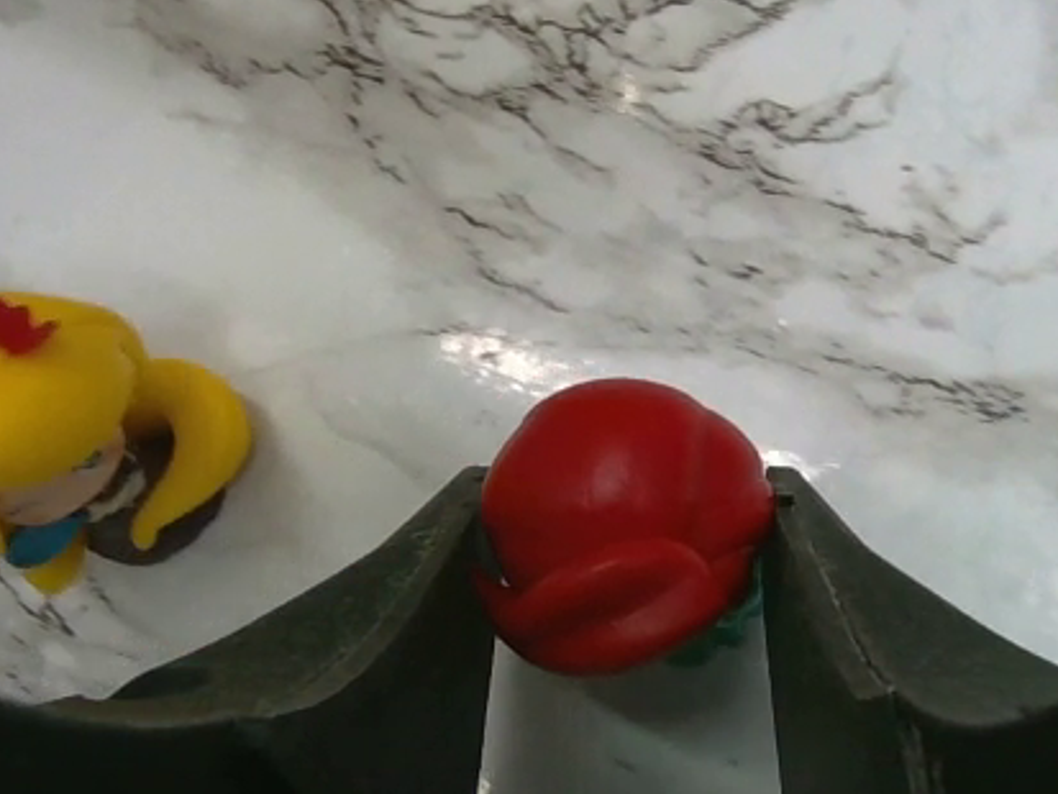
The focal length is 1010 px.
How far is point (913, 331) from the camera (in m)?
0.163
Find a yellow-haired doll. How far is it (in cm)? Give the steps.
Location: (19, 434)
Endpoints: (8, 561), (78, 304)
Span in the image = √((78 - 8)² + (561 - 304)²) = 266 px
Real span ≈ 3.5 cm
Depth = focal length × real span / span in the image = 1010 × 3.5 / 266 = 13.3 cm
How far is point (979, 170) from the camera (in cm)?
16.9
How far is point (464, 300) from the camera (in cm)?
17.4
